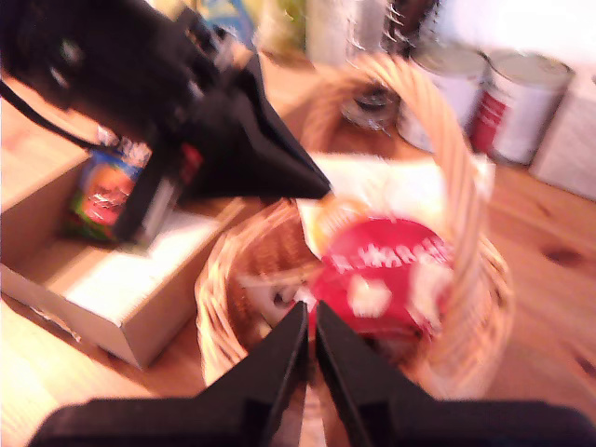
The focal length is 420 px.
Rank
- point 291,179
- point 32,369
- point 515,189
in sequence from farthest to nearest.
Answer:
1. point 515,189
2. point 32,369
3. point 291,179

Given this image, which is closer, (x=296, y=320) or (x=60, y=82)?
(x=296, y=320)

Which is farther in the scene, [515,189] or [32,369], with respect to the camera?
[515,189]

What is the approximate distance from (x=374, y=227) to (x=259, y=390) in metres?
0.199

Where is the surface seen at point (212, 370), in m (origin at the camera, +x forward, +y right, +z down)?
(0.264, -0.057, 0.090)

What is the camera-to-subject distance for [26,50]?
16.5 cm

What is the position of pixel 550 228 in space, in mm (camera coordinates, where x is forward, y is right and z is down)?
(494, 287, 3)

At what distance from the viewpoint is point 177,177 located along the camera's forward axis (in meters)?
0.182

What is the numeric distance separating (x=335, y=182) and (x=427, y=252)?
2.89 inches

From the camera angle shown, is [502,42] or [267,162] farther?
[502,42]

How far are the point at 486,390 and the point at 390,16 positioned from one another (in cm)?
46.8

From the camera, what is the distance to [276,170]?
208mm

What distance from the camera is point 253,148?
194 mm

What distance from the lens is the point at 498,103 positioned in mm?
547

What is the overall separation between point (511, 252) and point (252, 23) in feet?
1.647

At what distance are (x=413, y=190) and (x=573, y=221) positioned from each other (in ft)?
1.118

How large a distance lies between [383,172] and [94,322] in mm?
245

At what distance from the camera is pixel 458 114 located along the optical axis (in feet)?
1.858

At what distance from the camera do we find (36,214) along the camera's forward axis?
437 mm

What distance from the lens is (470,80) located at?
1.748 ft

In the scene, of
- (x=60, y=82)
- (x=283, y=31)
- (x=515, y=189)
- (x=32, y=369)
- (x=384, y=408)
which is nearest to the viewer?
(x=384, y=408)

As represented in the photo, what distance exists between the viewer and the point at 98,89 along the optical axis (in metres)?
0.174

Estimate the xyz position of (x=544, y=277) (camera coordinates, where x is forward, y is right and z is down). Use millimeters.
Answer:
(442, 250, 53)
